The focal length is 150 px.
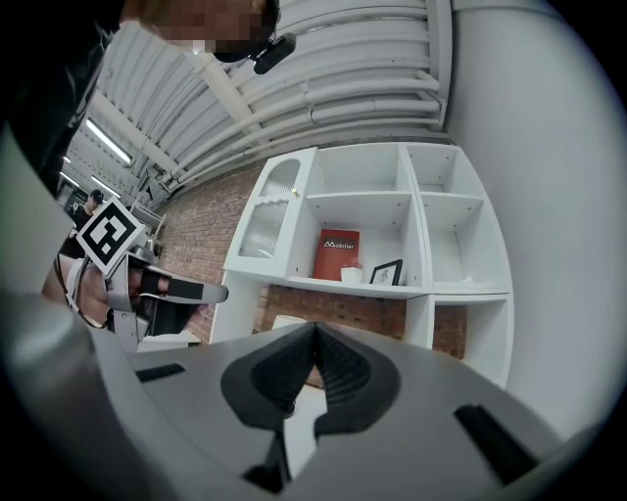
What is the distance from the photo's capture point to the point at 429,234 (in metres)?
0.59

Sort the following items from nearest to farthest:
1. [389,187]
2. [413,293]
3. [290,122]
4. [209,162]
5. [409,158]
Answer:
[413,293] < [409,158] < [389,187] < [290,122] < [209,162]

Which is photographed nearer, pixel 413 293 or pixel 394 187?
pixel 413 293

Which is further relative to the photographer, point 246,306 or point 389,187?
point 389,187

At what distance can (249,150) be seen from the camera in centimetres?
135.0

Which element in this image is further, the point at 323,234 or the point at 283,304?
the point at 283,304

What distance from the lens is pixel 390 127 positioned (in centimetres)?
105.8

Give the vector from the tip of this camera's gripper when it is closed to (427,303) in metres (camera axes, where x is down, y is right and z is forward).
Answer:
(0.089, 0.298, 0.215)

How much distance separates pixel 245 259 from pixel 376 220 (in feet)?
1.86

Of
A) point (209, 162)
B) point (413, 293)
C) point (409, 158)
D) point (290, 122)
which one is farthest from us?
point (209, 162)

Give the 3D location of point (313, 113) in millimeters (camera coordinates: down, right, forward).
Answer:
(-1110, -19, 954)

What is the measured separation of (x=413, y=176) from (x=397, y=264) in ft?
1.10

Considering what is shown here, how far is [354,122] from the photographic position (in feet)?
3.22

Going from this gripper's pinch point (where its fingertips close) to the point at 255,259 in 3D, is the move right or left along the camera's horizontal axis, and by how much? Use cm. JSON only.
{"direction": "left", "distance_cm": 21.0}

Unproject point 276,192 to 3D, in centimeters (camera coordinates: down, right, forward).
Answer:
(-25.5, -17.5, 61.8)

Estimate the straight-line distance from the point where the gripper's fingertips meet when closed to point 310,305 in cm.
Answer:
64.7

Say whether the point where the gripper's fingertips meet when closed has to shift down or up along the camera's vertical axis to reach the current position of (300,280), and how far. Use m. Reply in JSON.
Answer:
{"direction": "down", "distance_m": 0.040}

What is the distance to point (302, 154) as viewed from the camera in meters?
0.68

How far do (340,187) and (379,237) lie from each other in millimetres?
379

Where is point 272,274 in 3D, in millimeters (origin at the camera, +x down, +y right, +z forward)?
(78, -138, 456)

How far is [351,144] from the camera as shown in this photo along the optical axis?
1.13m

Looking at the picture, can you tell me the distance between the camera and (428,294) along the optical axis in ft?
1.06

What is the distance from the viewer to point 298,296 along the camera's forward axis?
2.461ft

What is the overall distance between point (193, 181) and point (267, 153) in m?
1.76

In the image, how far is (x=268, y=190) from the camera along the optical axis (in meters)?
0.65

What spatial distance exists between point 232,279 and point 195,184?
8.888 ft

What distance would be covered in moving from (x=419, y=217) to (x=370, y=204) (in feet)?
0.63
